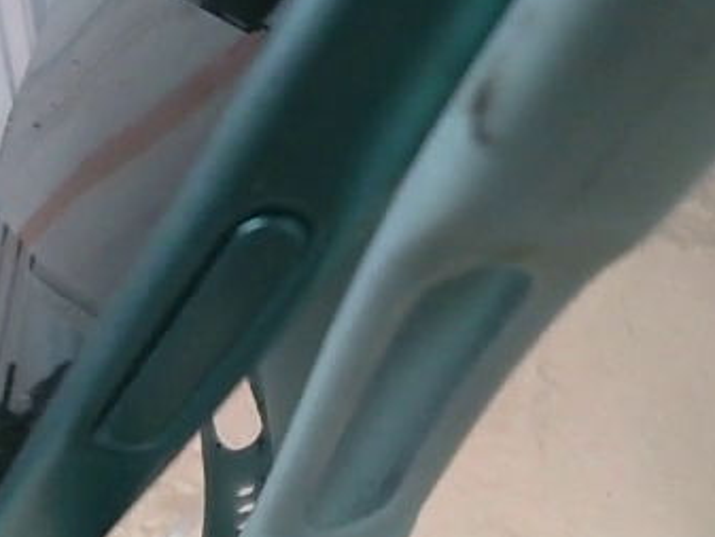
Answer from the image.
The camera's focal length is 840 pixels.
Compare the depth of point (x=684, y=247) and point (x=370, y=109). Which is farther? point (x=684, y=247)
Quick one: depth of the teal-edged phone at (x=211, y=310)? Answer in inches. 2.3
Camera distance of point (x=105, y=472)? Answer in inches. 2.6
